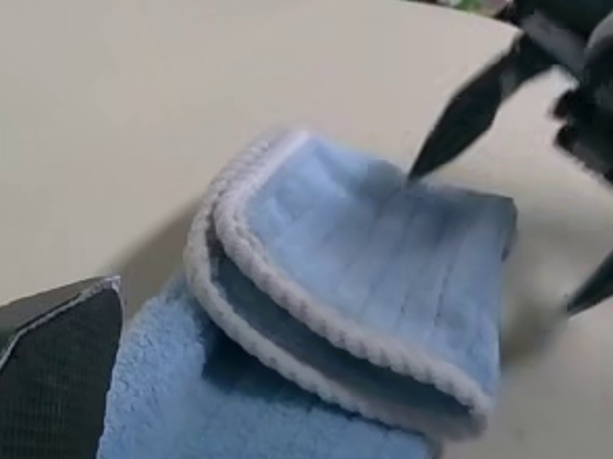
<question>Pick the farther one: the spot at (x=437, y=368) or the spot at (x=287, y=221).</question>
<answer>The spot at (x=287, y=221).</answer>
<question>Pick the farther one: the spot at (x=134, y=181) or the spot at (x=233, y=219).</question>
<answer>The spot at (x=134, y=181).</answer>
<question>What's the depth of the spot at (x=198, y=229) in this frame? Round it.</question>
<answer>27 cm.</answer>
